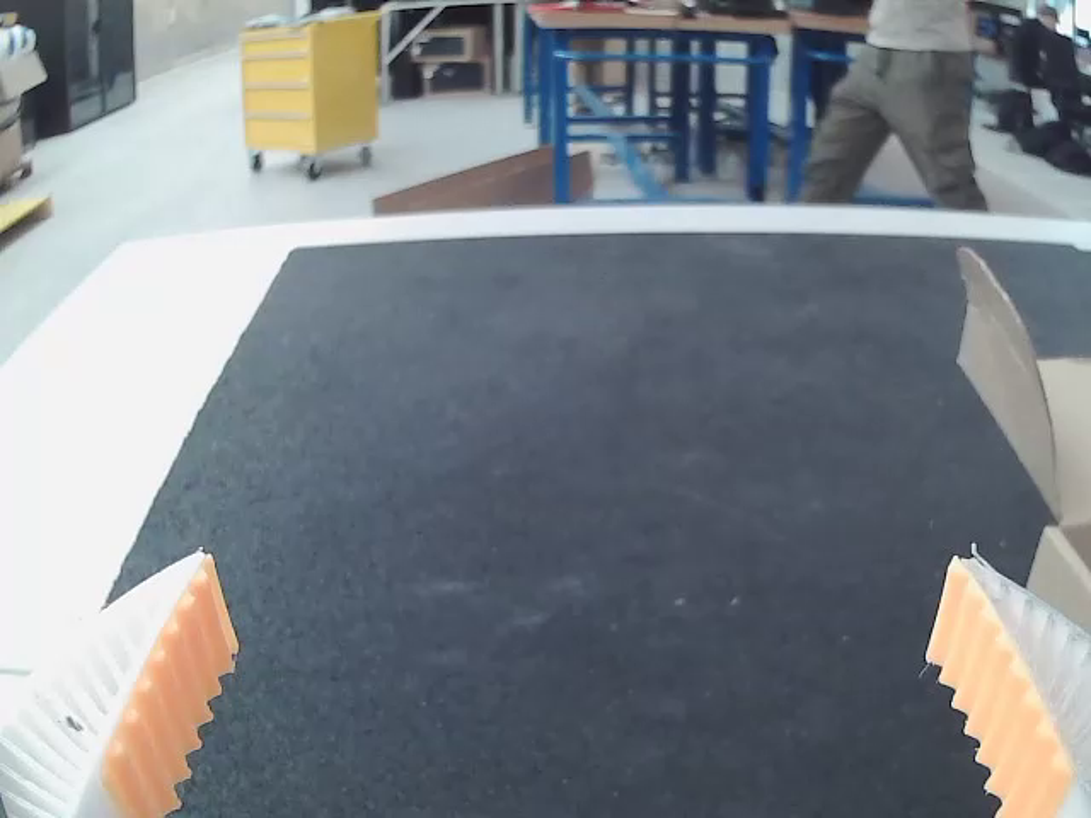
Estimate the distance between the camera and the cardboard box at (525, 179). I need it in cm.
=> 320.9 cm
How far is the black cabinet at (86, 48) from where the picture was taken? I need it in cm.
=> 627.2 cm
